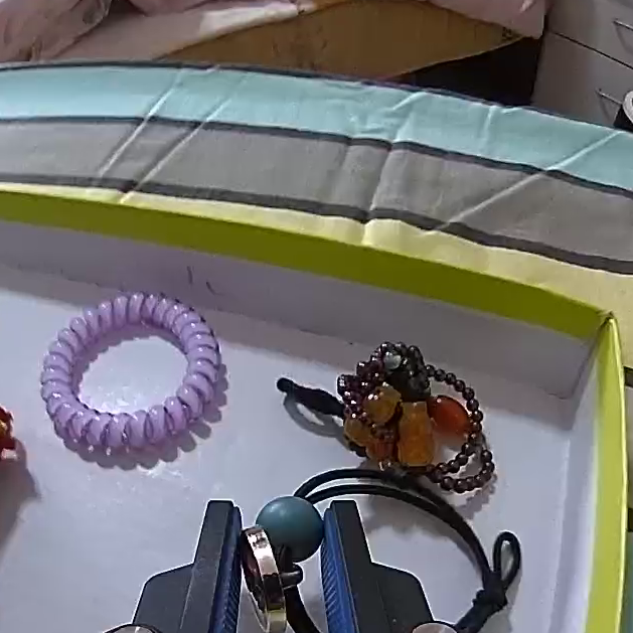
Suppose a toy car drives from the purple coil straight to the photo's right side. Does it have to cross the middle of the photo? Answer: yes
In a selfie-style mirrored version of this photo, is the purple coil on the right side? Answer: yes
